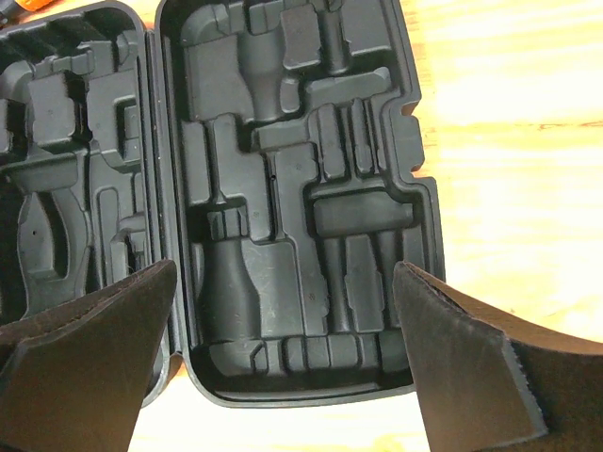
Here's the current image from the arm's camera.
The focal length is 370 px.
Prompt: Tell me how far it is between the surface at (586, 258) and the surface at (461, 83).
Options: 255 millimetres | 57 millimetres | 121 millimetres | 27 millimetres
Response: 121 millimetres

Prompt: Checking: how far is the surface at (158, 321) from my camera right now?
Options: 134 millimetres | 75 millimetres
Response: 134 millimetres

Prompt: The surface at (586, 258) closer than 100 millimetres to the lens?
Options: Yes | No
Response: No

